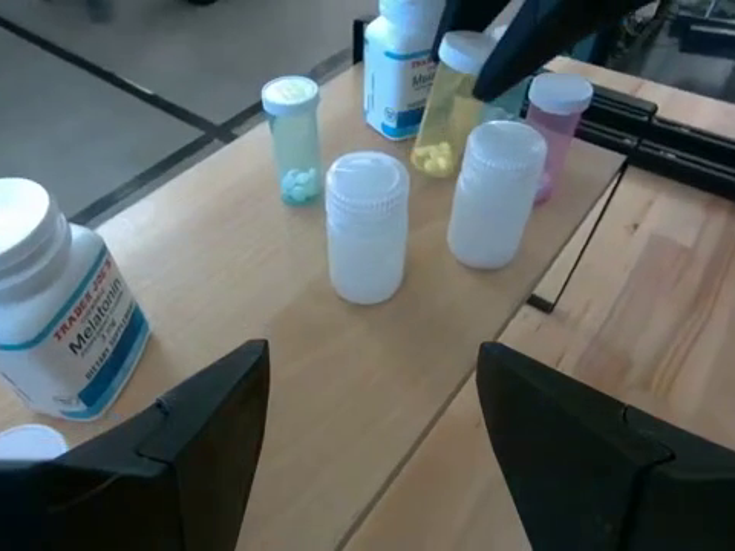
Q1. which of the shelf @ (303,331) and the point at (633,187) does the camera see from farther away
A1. the point at (633,187)

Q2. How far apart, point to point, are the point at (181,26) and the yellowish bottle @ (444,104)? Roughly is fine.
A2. 2.93 meters

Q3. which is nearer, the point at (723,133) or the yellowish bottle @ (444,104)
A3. the yellowish bottle @ (444,104)

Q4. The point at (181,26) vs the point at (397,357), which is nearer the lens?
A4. the point at (397,357)

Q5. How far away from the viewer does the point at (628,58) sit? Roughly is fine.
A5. 2.06 meters

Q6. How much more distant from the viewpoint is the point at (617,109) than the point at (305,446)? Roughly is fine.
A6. 0.39 meters

